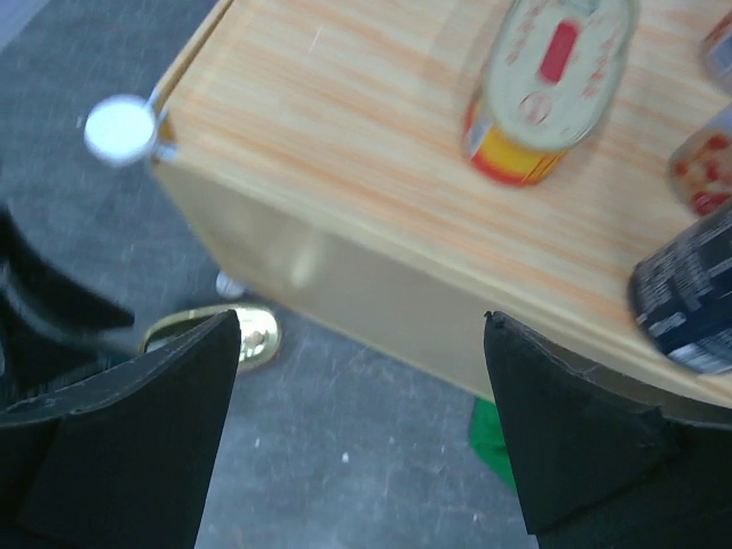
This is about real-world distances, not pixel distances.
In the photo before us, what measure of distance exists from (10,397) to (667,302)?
0.342 m

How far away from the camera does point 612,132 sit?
0.929 feet

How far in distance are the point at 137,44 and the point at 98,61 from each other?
57 mm

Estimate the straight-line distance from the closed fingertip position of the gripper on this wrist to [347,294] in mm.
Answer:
212

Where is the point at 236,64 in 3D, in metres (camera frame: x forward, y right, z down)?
(0.268, -0.078, -0.127)

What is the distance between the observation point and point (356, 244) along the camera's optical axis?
0.248 m

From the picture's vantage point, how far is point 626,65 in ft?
0.981

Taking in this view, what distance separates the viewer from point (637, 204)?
0.881ft

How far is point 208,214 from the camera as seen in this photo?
312 millimetres

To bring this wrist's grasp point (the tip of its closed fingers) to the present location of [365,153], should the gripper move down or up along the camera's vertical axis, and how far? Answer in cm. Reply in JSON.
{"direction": "up", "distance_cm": 8.8}

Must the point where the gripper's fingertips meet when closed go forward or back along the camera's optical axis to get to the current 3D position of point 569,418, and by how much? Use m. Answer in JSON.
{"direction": "back", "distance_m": 0.061}

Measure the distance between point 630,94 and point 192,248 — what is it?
0.469 meters

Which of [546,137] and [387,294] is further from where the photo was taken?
[387,294]

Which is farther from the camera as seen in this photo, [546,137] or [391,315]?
[391,315]

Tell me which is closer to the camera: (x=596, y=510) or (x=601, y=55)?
(x=596, y=510)

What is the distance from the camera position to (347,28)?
0.285m

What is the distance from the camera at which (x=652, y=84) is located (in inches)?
11.70

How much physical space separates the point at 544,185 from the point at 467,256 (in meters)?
0.070

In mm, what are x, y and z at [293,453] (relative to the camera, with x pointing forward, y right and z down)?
(490, -80, 196)

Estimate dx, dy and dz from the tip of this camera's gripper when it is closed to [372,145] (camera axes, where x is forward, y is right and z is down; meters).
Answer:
(0.112, 0.006, -0.093)

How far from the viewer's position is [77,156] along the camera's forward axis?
1.842 feet

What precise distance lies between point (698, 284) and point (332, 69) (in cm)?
22.8

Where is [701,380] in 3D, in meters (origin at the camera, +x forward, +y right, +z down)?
(0.232, 0.177, 0.055)

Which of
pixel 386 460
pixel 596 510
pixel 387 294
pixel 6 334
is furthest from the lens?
pixel 386 460

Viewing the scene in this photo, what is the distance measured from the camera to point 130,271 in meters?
0.527

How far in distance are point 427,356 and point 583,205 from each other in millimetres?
230

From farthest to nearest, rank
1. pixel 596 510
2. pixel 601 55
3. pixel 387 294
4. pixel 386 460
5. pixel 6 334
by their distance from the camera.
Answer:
pixel 386 460
pixel 387 294
pixel 601 55
pixel 6 334
pixel 596 510
